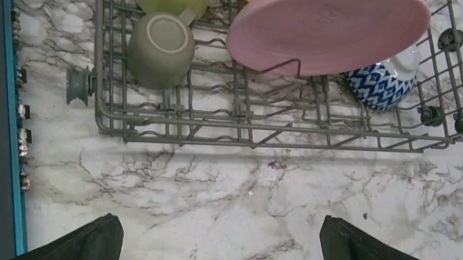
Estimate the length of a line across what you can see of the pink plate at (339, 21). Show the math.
Actual span ≈ 18.0 cm
Opposite edges: (229, 32), (429, 12)
Apparent span = √((429 - 229)² + (32 - 12)²) = 201 px
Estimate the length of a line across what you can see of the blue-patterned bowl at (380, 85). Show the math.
Actual span ≈ 8.6 cm
Opposite edges: (356, 96), (417, 71)
Apparent span = √((417 - 356)² + (96 - 71)²) = 66 px
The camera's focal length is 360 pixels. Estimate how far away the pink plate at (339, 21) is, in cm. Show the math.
Depth = focal length · actual span / apparent span = 360 · 18.0 / 201 = 32.2 cm
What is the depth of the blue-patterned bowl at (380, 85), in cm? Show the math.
Depth = focal length · actual span / apparent span = 360 · 8.6 / 66 = 46.9 cm
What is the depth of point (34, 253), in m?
0.100
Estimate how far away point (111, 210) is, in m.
0.355
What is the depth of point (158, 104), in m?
0.392
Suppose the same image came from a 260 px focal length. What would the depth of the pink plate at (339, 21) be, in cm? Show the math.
Depth = focal length · actual span / apparent span = 260 · 18.0 / 201 = 23.3 cm
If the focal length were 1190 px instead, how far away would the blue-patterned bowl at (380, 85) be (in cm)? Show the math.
Depth = focal length · actual span / apparent span = 1190 · 8.6 / 66 = 155.1 cm
